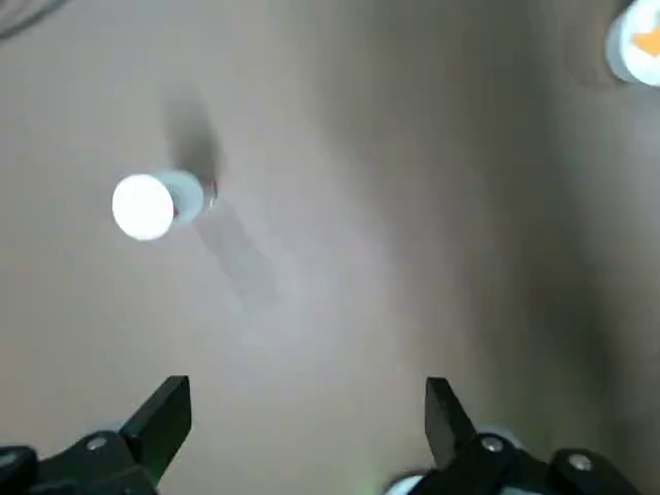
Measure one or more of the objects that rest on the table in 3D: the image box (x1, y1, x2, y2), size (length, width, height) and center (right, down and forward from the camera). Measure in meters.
white container: [112, 170, 217, 241], [0.067, 0.062, 0.172], [-0.183, -0.059, 0.476] m

